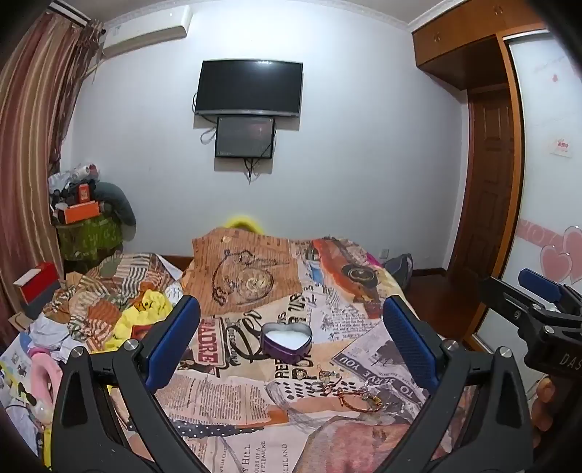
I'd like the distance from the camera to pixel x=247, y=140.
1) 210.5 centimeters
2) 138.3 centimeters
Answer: 2
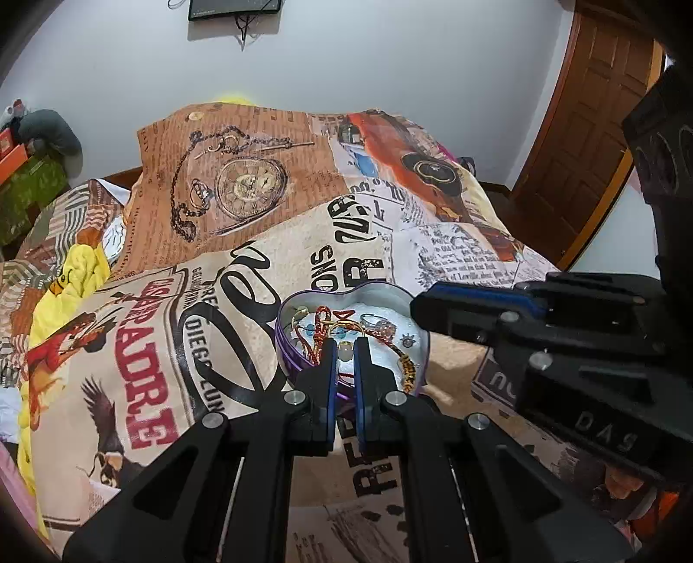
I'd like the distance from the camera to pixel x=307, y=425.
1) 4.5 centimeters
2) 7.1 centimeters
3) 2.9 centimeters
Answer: 2
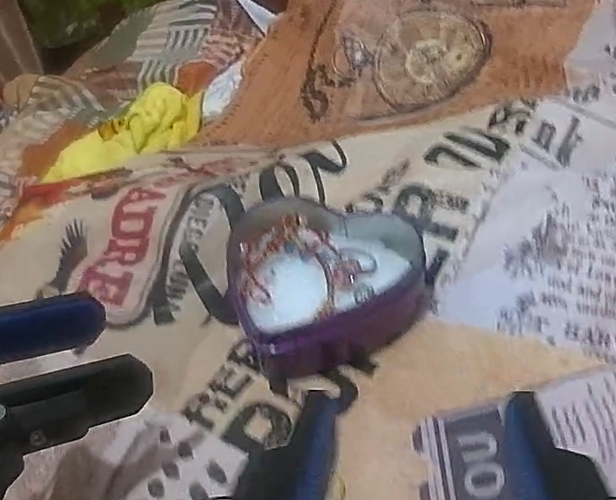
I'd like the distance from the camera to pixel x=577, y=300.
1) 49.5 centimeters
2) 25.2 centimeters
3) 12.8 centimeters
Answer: 2
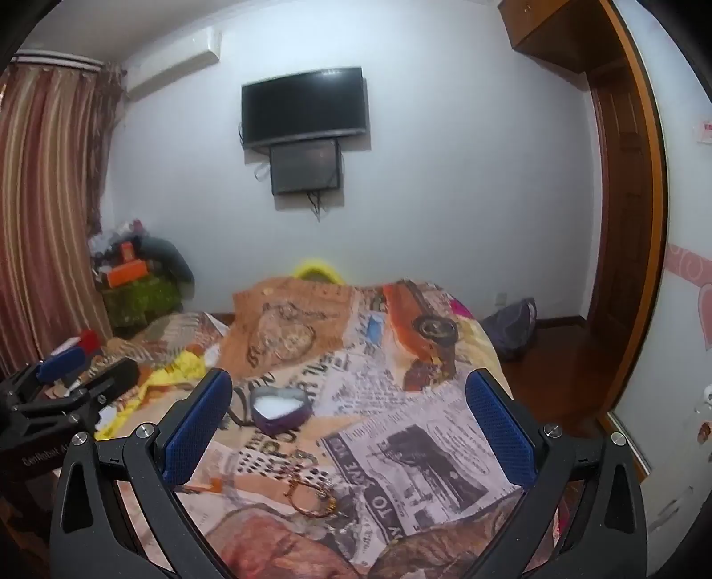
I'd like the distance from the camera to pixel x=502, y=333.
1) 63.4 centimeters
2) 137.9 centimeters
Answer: 2
